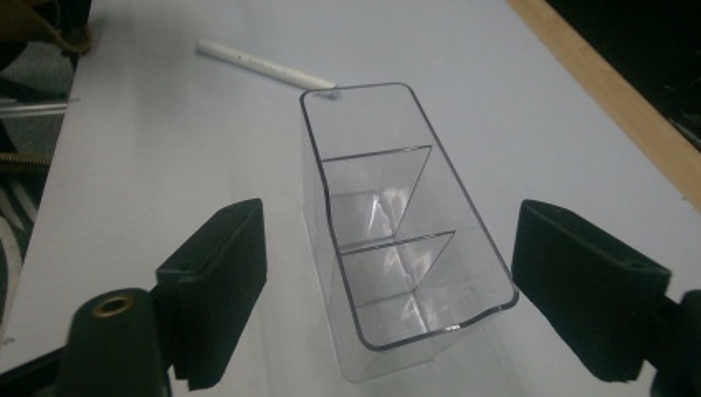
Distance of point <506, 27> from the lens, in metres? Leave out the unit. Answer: 0.456
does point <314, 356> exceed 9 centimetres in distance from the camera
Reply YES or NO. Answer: YES
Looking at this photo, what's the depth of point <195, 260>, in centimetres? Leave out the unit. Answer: 6.5
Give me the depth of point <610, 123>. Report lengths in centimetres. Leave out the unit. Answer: 36.8
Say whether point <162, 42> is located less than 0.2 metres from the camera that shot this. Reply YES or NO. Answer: NO
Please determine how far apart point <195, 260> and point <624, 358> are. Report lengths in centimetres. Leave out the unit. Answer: 8.3
